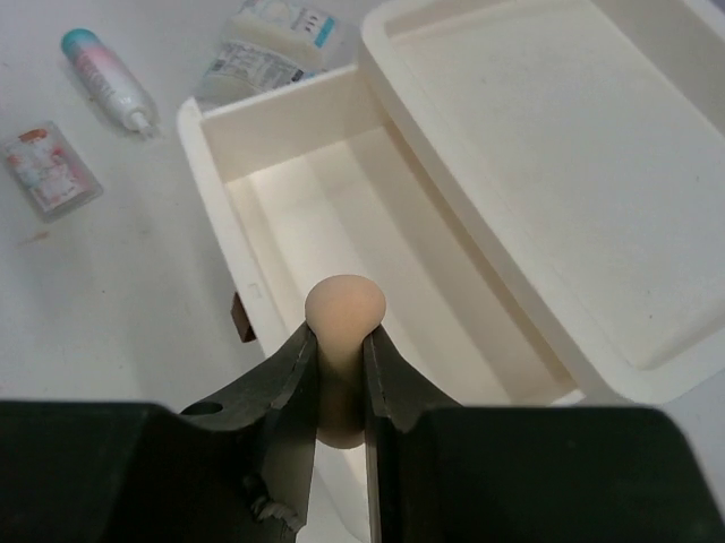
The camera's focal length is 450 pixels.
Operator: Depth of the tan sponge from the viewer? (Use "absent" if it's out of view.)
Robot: 12.6cm.
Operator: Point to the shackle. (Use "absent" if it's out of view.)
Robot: absent
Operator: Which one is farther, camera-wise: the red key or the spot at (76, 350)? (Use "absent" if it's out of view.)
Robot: absent
